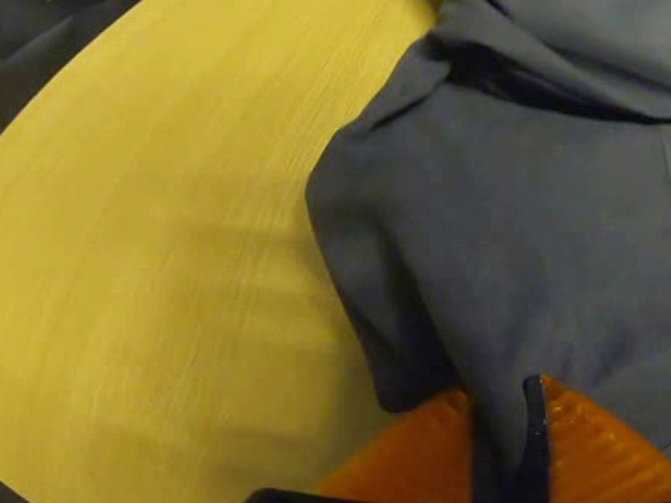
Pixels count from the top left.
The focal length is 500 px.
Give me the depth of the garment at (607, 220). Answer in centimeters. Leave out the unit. 22.0
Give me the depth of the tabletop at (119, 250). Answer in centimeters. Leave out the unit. 27.6
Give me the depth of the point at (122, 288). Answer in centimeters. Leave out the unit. 26.1
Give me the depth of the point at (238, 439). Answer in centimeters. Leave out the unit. 20.3
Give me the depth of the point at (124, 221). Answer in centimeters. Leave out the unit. 28.8
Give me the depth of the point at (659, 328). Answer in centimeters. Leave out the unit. 18.2
